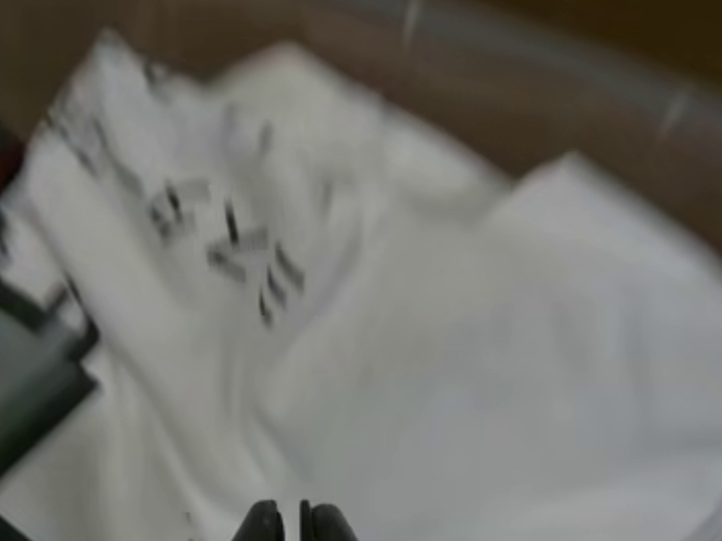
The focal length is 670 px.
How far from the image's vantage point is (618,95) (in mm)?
125

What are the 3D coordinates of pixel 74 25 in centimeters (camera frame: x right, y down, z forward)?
(-7.0, -6.0, 15.8)

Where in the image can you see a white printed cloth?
(478,373)

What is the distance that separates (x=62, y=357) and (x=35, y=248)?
1.12 inches

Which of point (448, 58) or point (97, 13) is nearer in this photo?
point (448, 58)

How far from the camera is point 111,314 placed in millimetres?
140

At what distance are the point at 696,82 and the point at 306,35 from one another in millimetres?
210

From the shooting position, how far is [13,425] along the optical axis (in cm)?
13.0

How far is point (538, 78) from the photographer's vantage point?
12.7cm

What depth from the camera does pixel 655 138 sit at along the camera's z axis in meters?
0.126

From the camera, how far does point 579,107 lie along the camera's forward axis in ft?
0.416

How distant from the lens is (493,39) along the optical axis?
0.419 ft

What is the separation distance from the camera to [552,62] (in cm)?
12.7

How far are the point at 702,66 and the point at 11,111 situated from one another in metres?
0.256

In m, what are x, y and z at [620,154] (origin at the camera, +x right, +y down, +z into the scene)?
(0.049, -0.022, 0.131)
